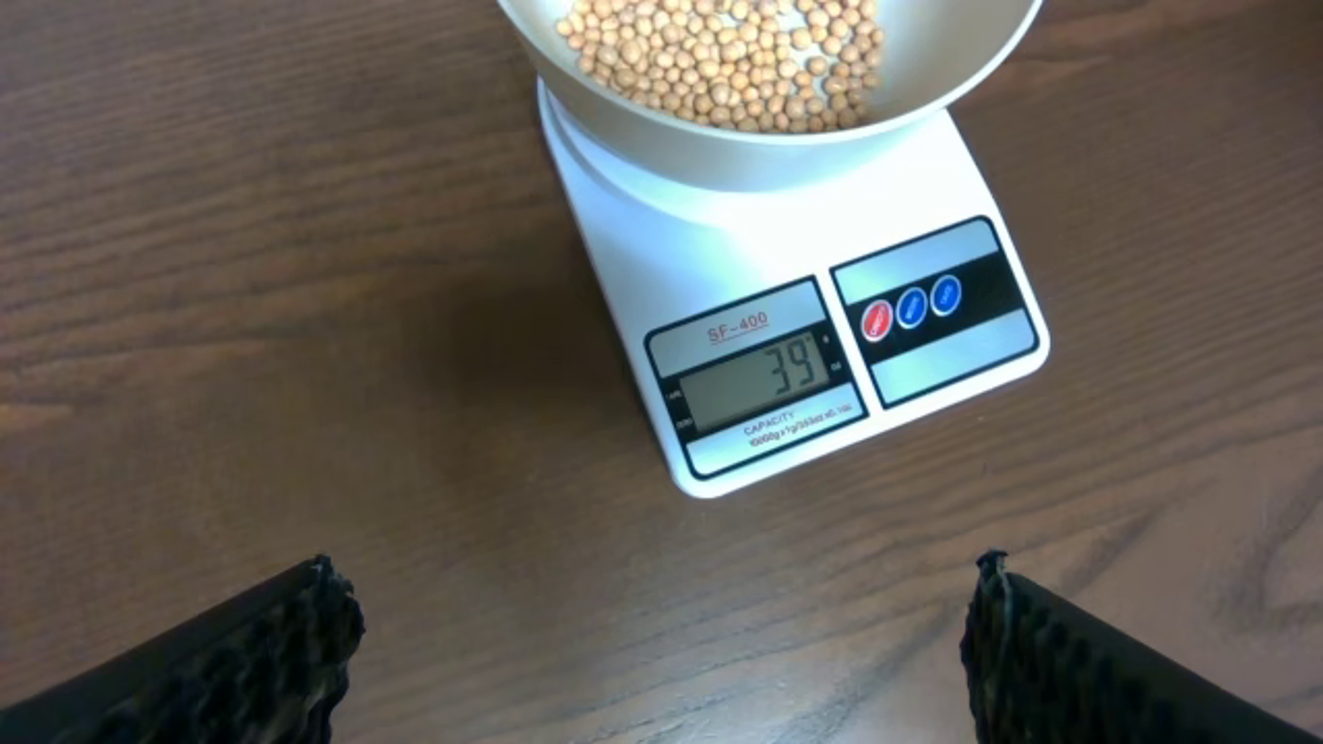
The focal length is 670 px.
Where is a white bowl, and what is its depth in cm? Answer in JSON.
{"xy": [954, 38], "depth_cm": 21.4}
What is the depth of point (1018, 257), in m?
0.274
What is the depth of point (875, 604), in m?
0.240
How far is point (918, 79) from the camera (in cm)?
22.5
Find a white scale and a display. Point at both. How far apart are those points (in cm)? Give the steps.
White scale: pixel (823, 306), depth ≈ 24.4 cm
Display: pixel (774, 373), depth ≈ 24.0 cm
Gap across the image ≈ 3.1 cm
Depth gap = 24.4 - 24.0 = 0.4 cm
Straight-line distance = √(gap across the image² + depth gap²) = √(3.1² + 0.4²) = 3.1 cm
